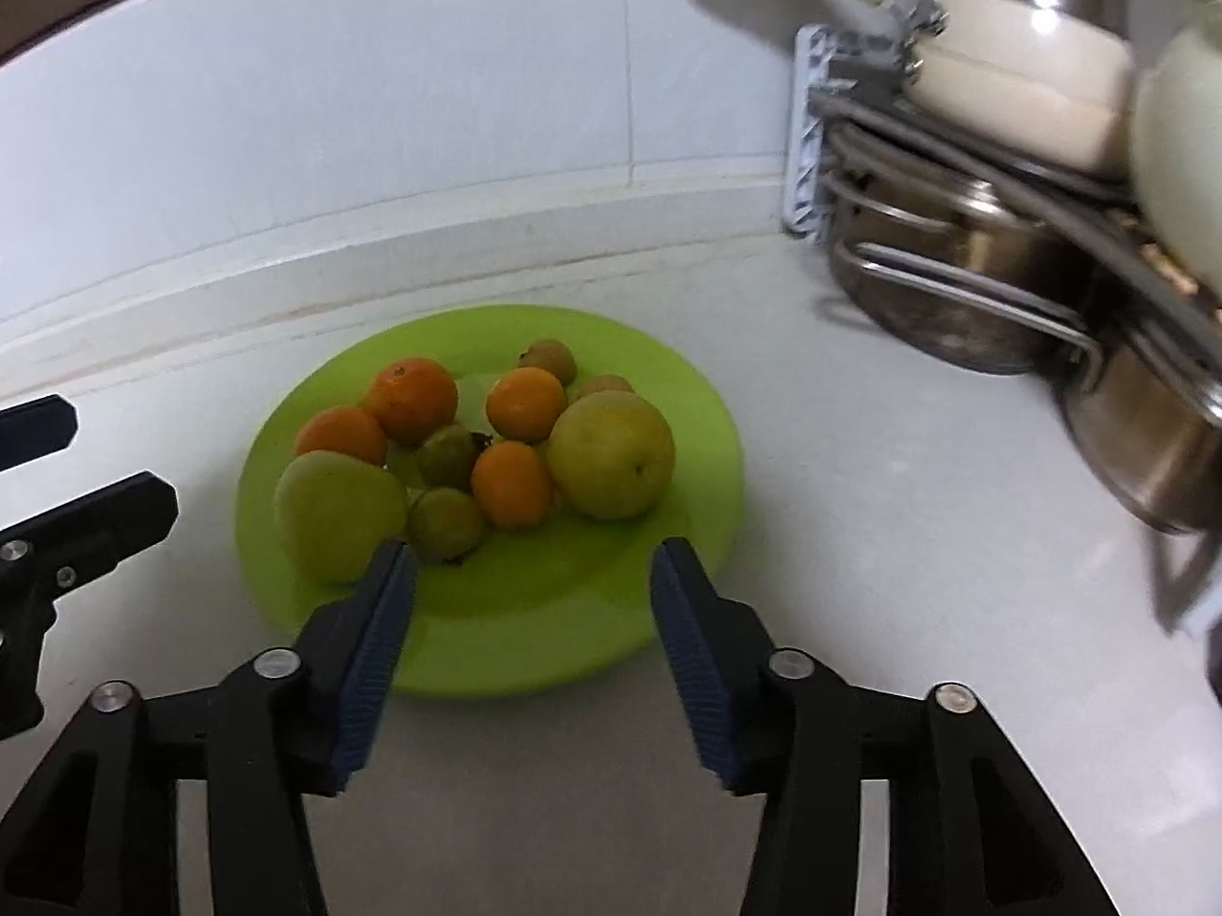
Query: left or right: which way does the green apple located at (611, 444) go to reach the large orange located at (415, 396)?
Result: Left
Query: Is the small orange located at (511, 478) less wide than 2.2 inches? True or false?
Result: True
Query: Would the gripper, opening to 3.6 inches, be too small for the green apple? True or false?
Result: False
